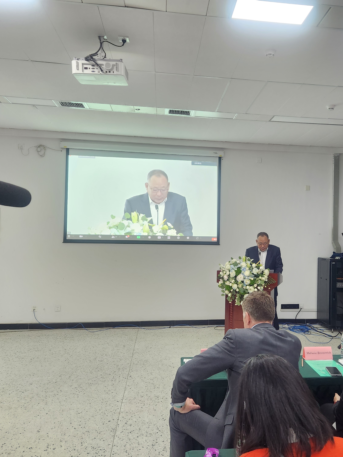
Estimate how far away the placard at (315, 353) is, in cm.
302.0
